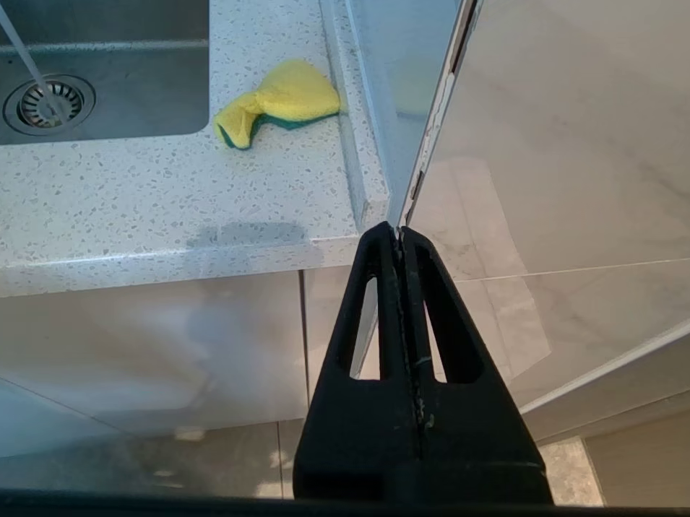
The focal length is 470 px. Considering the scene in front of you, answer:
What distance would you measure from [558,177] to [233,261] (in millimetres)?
223

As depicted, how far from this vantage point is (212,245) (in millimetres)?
332

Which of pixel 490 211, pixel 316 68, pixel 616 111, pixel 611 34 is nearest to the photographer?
pixel 611 34

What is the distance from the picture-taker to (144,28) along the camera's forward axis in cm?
65.3

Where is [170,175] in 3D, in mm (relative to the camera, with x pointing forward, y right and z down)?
(353, -132, -62)

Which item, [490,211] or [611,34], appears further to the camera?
[490,211]

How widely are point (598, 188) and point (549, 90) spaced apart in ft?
0.275

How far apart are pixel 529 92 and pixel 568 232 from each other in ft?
0.413

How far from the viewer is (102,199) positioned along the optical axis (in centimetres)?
34.0

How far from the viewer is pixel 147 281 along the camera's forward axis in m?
0.347

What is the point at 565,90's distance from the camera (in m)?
0.182

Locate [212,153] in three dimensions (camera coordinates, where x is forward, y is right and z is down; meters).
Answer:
(0.366, -0.104, -0.082)

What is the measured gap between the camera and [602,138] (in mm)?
207

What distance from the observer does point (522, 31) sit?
15.9 cm

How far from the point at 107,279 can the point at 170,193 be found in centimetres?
7.7

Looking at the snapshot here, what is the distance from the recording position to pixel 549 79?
177mm

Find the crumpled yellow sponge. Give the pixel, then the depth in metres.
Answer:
[280,100], 0.372 metres

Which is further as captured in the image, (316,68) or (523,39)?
(316,68)
